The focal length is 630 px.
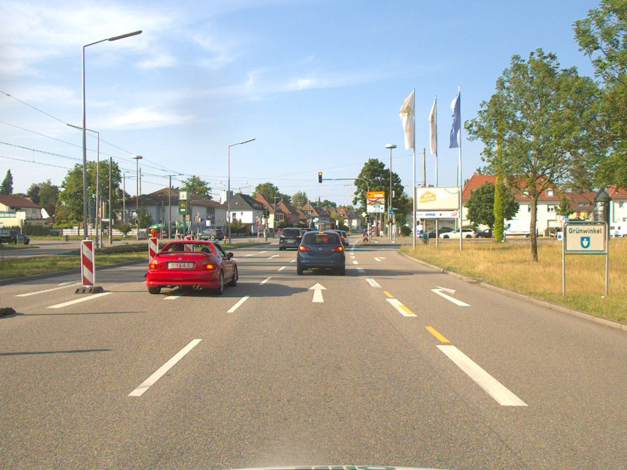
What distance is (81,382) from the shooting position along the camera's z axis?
6.18m

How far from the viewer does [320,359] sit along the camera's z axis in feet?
24.6

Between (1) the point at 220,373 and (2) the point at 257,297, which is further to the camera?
(2) the point at 257,297

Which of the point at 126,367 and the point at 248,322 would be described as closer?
the point at 126,367

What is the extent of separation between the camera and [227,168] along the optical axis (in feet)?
182

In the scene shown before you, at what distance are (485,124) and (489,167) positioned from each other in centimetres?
272

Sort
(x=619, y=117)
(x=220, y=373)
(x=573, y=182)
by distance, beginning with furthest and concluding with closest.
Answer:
(x=573, y=182) > (x=619, y=117) > (x=220, y=373)

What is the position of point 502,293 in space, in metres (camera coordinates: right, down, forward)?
(4.79, 1.42, 16.06)

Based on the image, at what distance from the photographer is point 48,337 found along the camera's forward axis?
8688 millimetres

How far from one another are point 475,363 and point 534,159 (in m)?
22.4

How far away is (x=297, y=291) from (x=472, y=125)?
1867cm

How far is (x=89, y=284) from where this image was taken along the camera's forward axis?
1500 cm

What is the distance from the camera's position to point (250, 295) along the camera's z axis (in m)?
14.6

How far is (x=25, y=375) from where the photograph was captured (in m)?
6.42

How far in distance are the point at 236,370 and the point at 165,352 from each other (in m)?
1.36

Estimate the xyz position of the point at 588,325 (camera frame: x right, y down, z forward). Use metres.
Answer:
(4.68, 1.46, 10.77)

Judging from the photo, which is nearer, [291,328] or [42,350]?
[42,350]

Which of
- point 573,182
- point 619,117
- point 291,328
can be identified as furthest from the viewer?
point 573,182

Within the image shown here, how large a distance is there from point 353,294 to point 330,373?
8.44 m

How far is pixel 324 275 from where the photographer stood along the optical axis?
21.1 meters

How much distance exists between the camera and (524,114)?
28365mm

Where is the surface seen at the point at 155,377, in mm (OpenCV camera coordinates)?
(-1606, 1378, 6423)

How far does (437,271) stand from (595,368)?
56.3ft
